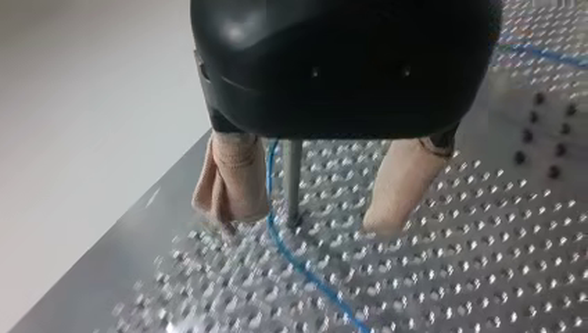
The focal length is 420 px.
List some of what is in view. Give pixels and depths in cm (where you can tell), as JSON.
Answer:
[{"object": "blue cable", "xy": [273, 229]}, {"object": "thin post", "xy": [293, 181], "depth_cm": 28.9}]

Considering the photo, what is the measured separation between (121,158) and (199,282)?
5.46 inches

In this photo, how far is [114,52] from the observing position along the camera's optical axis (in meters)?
0.45

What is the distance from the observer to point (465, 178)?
362mm

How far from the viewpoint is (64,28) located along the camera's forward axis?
47.4cm

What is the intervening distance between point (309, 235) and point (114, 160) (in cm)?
18.1

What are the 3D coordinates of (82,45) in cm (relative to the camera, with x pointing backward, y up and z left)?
(-45.7, 14.5, 23.4)

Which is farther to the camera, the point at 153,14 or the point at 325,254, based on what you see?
the point at 153,14

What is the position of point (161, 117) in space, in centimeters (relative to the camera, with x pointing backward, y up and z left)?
(-39.5, 5.8, 12.8)

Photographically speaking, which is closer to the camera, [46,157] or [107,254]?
[107,254]

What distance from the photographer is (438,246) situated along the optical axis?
32.1cm

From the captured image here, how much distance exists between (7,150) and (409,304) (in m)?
0.35

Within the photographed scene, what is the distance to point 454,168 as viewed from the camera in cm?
36.7

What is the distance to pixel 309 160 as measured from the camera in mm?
369

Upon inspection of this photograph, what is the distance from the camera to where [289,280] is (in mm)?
301

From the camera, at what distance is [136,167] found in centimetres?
35.9

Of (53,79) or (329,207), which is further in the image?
(53,79)

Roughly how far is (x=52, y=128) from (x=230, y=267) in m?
0.22
